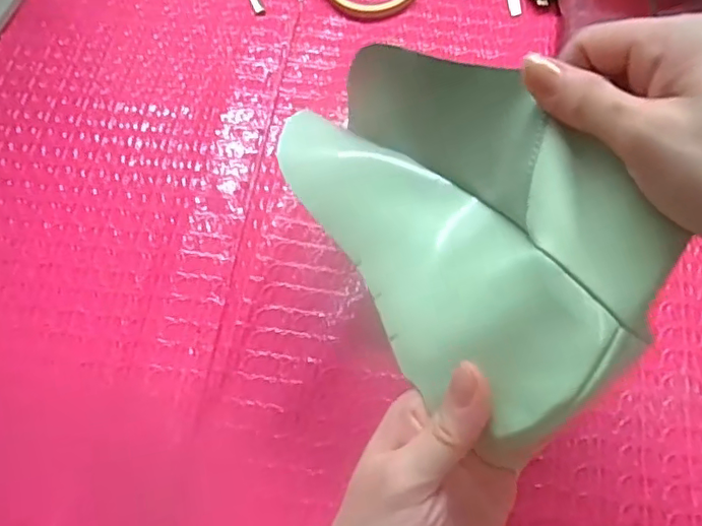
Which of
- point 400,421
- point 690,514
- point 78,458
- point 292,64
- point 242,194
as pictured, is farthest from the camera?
point 292,64

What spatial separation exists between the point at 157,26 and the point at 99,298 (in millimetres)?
257

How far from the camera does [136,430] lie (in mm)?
373

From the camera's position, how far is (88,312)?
41.0cm

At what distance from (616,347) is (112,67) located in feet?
1.538

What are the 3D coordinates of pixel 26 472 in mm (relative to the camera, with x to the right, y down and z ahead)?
(-198, 129, 368)

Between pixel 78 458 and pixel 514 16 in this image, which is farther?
pixel 514 16

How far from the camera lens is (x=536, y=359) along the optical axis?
194mm

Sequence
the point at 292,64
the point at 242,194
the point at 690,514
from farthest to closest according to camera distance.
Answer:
the point at 292,64
the point at 242,194
the point at 690,514

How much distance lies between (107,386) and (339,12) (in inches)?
14.04

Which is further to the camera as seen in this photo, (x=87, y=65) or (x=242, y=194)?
(x=87, y=65)

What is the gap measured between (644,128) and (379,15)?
0.381 m

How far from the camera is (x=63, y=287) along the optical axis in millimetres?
419

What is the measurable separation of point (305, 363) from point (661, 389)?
8.93 inches

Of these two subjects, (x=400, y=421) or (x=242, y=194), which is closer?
(x=400, y=421)

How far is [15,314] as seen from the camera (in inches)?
16.26

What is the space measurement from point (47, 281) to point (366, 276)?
0.886 ft

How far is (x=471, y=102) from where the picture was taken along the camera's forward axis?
0.240 meters

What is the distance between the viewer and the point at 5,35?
20.61 inches

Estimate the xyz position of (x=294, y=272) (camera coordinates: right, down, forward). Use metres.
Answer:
(-0.040, 0.007, 0.413)

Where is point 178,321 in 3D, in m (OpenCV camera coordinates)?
(-0.116, 0.039, 0.401)

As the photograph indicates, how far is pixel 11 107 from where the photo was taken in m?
0.492

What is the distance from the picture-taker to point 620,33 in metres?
0.195
